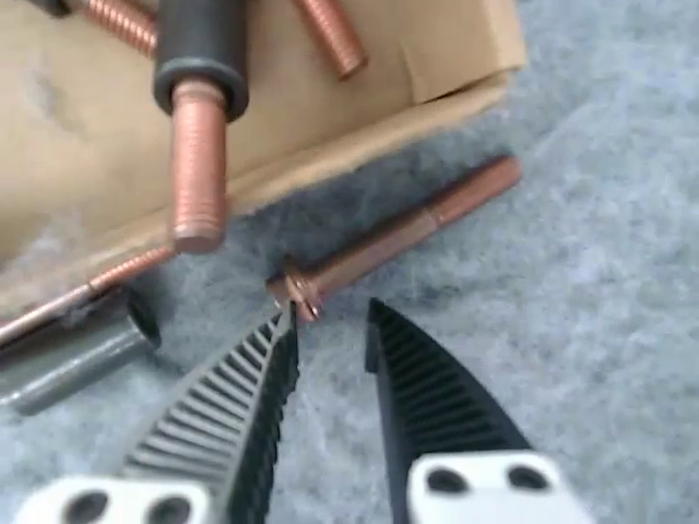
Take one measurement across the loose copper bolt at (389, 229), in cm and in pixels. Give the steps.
True size ≈ 7.0 cm
Edges: (279, 304), (497, 156)
Apparent size = √((497 - 279)² + (304 - 156)²) = 263 px
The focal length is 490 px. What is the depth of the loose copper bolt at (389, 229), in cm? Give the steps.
Depth = focal length · true size / apparent size = 490 · 7.0 / 263 = 13.0 cm
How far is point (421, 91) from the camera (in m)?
0.123
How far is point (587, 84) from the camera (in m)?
0.135
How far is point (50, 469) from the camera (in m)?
0.127
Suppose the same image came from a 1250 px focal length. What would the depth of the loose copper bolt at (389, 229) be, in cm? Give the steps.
Depth = focal length · true size / apparent size = 1250 · 7.0 / 263 = 33.3 cm
